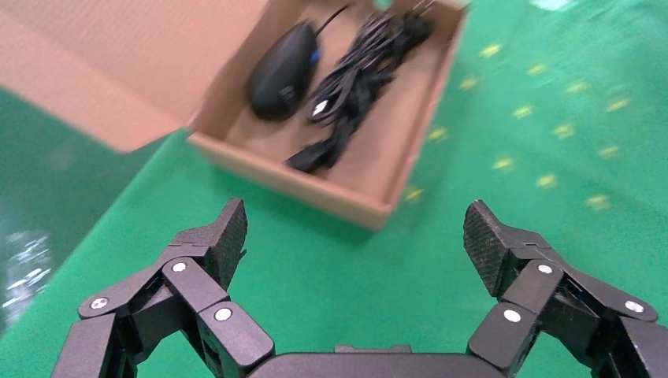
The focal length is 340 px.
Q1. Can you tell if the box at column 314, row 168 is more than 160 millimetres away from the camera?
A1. yes

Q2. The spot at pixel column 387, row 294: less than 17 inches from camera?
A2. yes

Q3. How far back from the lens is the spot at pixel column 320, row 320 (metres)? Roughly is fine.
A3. 0.28 metres from the camera.

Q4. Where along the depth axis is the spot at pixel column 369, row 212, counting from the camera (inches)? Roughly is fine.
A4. It's roughly 10 inches from the lens.

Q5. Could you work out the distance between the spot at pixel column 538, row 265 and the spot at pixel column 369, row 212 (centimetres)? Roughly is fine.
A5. Roughly 16 centimetres.

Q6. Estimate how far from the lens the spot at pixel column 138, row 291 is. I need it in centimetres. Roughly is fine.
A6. Roughly 10 centimetres from the viewpoint.

